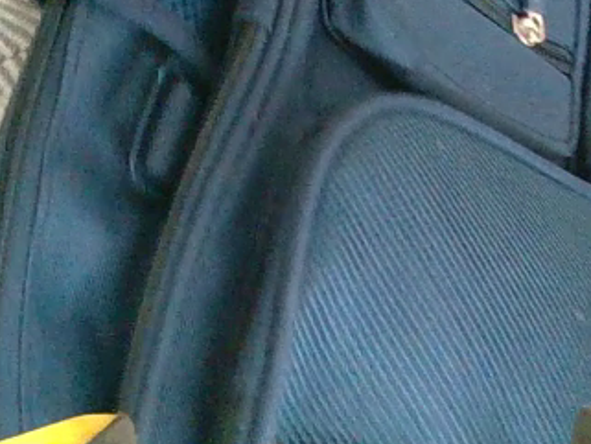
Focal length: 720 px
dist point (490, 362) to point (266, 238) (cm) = 8
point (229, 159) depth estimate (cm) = 16
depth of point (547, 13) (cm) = 26
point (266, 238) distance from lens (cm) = 16
